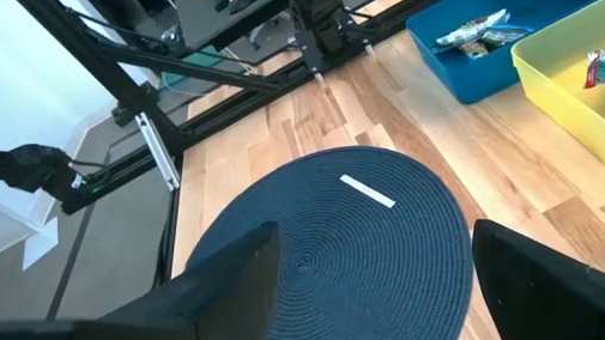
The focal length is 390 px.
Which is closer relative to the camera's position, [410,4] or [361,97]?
[361,97]

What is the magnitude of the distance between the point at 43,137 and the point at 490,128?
3.659 metres

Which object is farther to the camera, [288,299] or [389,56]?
[389,56]

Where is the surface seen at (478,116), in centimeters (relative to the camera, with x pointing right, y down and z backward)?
(22.4, -6.8, -47.2)

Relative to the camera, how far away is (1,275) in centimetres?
260.9

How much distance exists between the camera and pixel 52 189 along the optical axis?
0.800 meters

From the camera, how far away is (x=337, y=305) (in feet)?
1.297

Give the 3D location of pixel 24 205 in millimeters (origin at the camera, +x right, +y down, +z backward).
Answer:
(-1862, 237, -2792)

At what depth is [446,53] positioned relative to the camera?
58.4cm

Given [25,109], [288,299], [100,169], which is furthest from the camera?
[25,109]

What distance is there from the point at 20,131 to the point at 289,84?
10.450 ft

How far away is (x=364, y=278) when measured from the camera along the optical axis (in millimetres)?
400

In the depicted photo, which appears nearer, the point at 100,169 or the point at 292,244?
the point at 292,244

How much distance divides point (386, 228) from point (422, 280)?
78 mm

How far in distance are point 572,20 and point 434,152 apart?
0.219m

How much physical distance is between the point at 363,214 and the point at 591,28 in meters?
0.351

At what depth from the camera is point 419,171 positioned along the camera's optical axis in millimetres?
459

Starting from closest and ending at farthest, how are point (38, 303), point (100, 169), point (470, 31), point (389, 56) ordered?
point (470, 31) < point (389, 56) < point (100, 169) < point (38, 303)

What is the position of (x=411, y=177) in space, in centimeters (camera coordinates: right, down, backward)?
(13.2, 0.9, -45.8)

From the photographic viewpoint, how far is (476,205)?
0.391m

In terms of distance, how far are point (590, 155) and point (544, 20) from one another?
0.877 feet

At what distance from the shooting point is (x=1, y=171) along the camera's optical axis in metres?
0.701

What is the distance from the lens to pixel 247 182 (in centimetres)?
61.7
